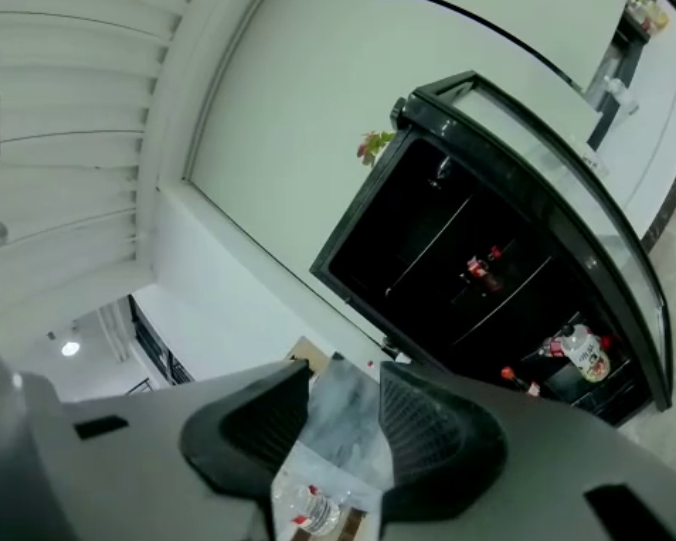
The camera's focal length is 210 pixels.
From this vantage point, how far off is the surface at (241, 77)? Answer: 1049 mm
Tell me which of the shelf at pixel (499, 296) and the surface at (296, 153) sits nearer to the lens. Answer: the shelf at pixel (499, 296)
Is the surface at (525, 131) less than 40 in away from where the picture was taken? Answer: yes
